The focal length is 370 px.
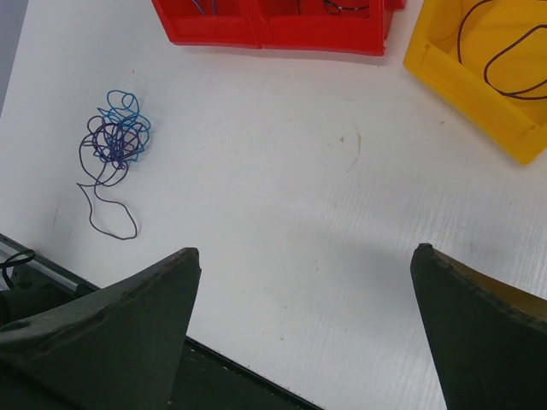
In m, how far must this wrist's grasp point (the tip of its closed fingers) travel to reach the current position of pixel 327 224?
0.183

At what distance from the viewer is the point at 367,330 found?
0.988 feet

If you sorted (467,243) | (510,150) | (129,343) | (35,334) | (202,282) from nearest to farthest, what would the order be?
(35,334), (129,343), (510,150), (467,243), (202,282)

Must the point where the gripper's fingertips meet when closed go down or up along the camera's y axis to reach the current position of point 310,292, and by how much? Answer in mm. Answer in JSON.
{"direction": "down", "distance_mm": 61}

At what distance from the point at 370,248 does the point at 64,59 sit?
52.4 cm

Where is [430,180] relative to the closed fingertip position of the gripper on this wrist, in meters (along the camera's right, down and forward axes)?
(0.115, -0.037, 0.138)

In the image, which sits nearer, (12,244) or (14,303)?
(14,303)

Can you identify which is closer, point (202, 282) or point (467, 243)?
point (467, 243)

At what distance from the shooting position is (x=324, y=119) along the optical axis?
33.9 centimetres

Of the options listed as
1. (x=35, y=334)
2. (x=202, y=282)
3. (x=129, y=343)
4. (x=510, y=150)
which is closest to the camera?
(x=35, y=334)

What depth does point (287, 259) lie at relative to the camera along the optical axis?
34.5cm

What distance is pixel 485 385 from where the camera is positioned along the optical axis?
0.084m

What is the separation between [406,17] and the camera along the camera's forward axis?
309 mm

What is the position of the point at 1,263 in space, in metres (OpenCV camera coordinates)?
(-0.394, 0.085, 0.566)

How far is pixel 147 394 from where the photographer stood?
103 millimetres

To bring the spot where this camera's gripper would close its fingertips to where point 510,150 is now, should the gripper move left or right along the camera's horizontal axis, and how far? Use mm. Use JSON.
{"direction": "right", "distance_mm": 150}

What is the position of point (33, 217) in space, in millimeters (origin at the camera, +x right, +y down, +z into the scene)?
(-345, 18, 559)

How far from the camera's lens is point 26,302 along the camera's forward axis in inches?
18.59

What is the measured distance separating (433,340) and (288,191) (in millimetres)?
244

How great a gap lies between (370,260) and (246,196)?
0.141 meters

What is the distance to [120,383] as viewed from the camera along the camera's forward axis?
9.0cm

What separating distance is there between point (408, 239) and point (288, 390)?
17.7 cm

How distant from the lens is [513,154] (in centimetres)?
23.5

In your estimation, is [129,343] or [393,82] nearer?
[129,343]

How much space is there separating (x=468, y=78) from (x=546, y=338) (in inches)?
8.87

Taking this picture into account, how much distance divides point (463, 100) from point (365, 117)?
0.088m

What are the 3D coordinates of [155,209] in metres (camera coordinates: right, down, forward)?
(-0.136, 0.005, 0.437)
